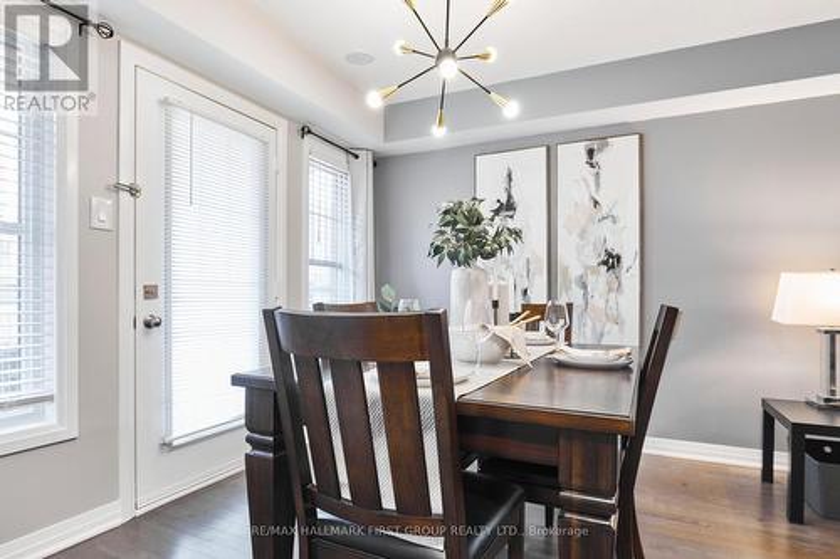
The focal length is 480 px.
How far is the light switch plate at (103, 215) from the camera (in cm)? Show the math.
Endpoints: (101, 196), (101, 230)
Physical size ≈ 15.3 cm
Apparent size = 230 − 196 = 34 px
Depth = focal length × physical size / apparent size = 480 × 15.3 / 34 = 216.0 cm
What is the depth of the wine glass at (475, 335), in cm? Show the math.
Endpoints: (477, 302), (476, 363)
Physical size ≈ 20.6 cm
Apparent size = √((477 − 476)² + (363 − 302)²) = 61 px
Depth = focal length × physical size / apparent size = 480 × 20.6 / 61 = 162.1 cm
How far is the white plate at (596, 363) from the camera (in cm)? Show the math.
Endpoints: (552, 361), (632, 363)
Physical size ≈ 26.9 cm
Apparent size = √((632 − 552)² + (363 − 361)²) = 80 px
Depth = focal length × physical size / apparent size = 480 × 26.9 / 80 = 161.4 cm
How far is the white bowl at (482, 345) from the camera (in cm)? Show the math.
Endpoints: (450, 346), (509, 346)
Physical size ≈ 20.2 cm
Apparent size = 509 − 450 = 59 px
Depth = focal length × physical size / apparent size = 480 × 20.2 / 59 = 164.3 cm
